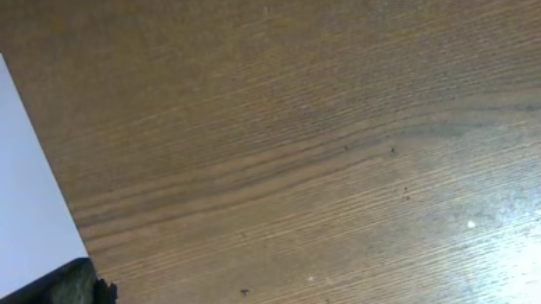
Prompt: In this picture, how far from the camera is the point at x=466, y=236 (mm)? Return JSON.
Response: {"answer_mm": 287}

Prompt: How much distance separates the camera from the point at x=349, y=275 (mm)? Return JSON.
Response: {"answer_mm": 298}

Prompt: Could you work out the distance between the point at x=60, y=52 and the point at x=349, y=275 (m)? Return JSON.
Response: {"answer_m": 0.229}

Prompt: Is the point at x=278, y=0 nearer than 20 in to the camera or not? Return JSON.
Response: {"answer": true}

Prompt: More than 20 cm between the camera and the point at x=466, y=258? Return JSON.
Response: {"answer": true}

